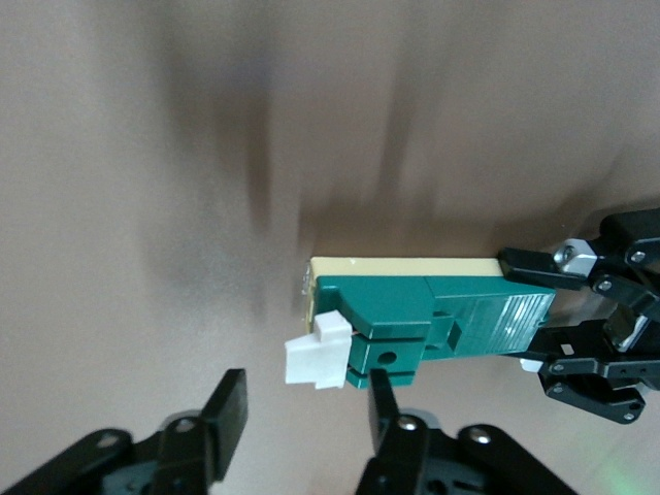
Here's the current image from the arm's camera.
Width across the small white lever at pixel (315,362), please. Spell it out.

twenty-seven millimetres

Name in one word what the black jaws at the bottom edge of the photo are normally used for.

Gripping

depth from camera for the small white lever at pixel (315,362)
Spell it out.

one hundred sixty-seven millimetres

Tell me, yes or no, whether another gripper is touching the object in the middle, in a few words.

Yes, on its right side.

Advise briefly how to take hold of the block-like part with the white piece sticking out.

Grip its body, not the white piece.

